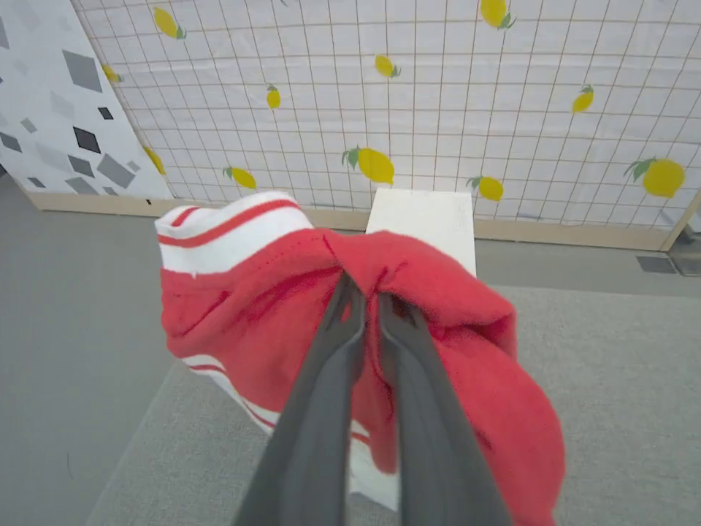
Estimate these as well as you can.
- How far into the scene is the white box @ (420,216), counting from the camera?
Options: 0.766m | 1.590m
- 0.766m
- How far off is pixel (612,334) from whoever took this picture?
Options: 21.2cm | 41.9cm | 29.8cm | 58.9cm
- 29.8cm
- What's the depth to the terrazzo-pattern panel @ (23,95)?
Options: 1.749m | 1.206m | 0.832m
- 0.832m
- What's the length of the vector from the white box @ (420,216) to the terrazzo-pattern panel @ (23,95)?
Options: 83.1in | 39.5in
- 39.5in
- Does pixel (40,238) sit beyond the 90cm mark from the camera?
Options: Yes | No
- Yes
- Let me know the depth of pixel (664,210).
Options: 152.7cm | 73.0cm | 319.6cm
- 73.0cm
